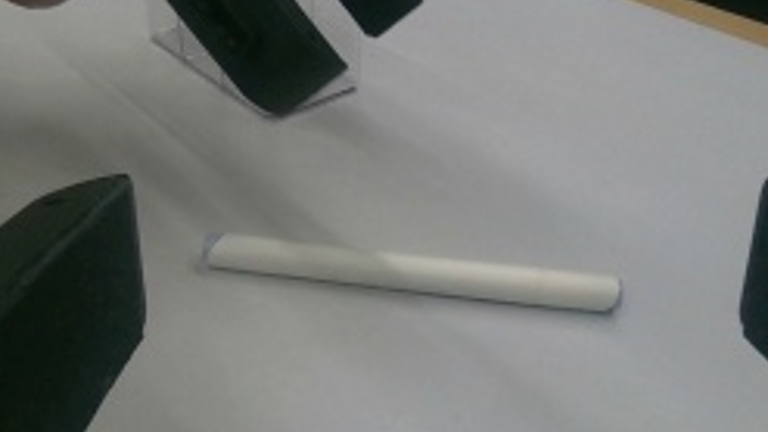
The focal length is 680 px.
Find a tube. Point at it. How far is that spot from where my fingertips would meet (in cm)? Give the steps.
Where the fingertips would meet: pixel (422, 197), depth ≈ 11.2 cm
Tube: pixel (411, 271), depth ≈ 23.9 cm
Forward = object depth − fingertip depth = 23.9 − 11.2 = 12.7 cm
Right of the fingertips ≈ 0.6 cm
Down from the fingertips ≈ 3.4 cm
Distance = √(forward² + right² + down²) = √(12.7² + 0.6² + 3.4²) = 13.2 cm
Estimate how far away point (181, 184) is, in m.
0.283
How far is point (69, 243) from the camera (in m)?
0.074
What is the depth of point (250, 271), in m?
0.243
